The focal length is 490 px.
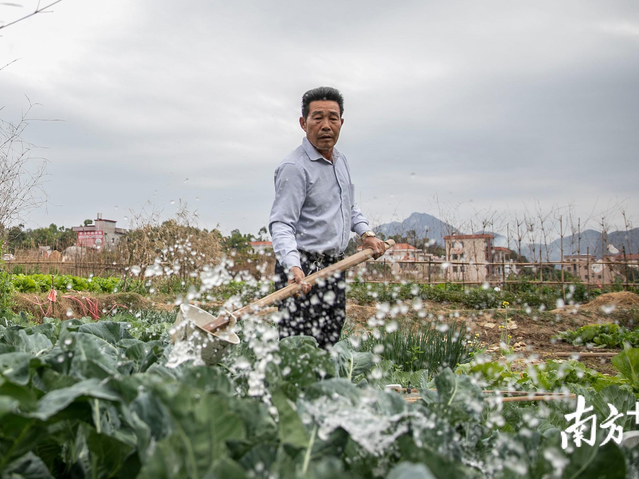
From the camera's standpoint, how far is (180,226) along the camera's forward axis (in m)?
11.0

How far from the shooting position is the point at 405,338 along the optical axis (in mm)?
3630

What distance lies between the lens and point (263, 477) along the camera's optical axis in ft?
2.10

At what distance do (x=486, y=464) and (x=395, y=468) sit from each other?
14.6 inches

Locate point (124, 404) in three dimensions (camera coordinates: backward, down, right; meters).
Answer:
(-0.76, 0.25, -0.30)

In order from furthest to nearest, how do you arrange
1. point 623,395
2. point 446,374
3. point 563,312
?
point 563,312
point 623,395
point 446,374

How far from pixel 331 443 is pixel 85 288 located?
418 inches

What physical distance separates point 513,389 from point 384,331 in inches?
57.7

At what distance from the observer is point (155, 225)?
35.5ft

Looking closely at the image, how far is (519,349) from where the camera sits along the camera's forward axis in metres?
6.17

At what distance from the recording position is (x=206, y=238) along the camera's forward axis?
1130cm

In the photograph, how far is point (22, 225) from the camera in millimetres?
4707

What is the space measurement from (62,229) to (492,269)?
2006 inches

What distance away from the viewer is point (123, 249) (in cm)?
1218

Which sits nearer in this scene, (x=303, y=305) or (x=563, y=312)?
(x=303, y=305)

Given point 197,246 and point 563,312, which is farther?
point 197,246

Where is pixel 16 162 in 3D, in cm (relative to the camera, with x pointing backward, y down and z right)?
(-440, -68, -269)

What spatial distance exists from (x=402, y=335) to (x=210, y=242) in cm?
832

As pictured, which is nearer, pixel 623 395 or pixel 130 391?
pixel 130 391

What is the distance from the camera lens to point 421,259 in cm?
1367

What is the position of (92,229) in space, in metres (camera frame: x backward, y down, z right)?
(-32.26, -0.66, -14.78)

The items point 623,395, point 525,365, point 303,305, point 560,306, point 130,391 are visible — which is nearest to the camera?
point 130,391

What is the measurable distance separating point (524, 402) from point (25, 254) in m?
17.3
